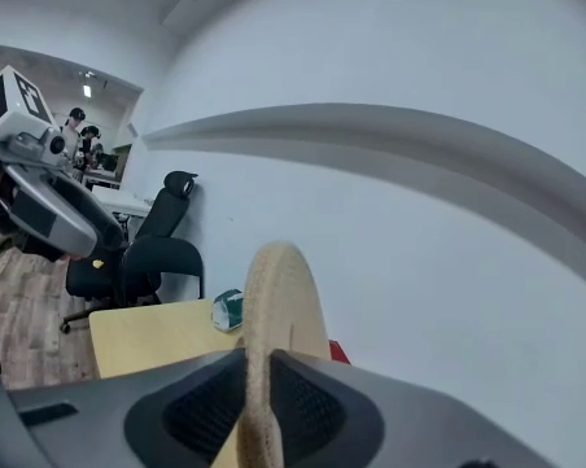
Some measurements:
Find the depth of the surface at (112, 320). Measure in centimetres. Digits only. 33.2
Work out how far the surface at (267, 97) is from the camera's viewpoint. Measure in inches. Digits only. 29.1
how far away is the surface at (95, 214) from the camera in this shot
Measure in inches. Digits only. 5.4
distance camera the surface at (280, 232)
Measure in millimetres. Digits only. 810
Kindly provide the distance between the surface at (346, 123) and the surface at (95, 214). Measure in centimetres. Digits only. 75.7
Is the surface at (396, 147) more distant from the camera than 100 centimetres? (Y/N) N
